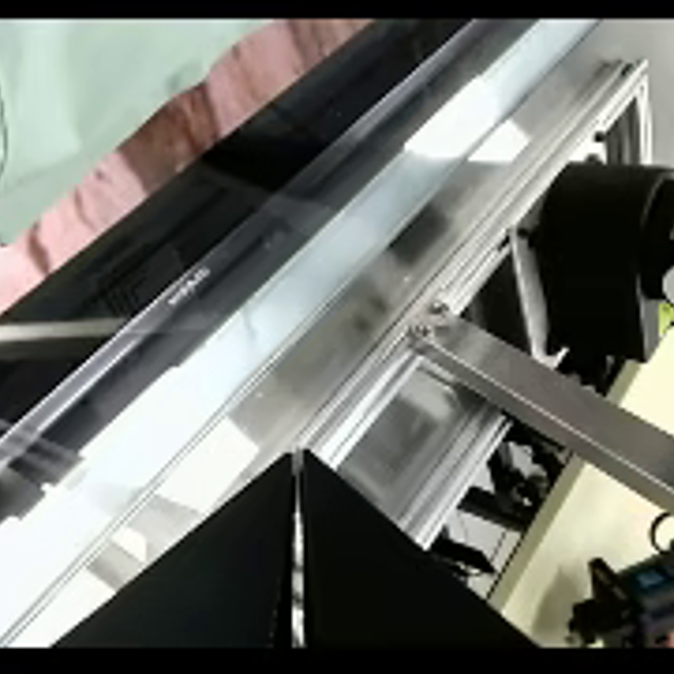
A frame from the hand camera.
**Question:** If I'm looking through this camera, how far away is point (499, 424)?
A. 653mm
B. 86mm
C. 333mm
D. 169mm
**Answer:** A

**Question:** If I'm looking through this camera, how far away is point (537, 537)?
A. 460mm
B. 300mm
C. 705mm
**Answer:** C

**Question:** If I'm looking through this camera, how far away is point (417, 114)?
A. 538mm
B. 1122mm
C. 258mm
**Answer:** A

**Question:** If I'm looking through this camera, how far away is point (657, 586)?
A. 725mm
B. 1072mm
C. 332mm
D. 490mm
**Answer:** A

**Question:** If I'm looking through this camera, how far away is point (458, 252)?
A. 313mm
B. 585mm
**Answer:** B

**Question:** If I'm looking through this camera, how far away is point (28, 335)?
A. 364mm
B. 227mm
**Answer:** A

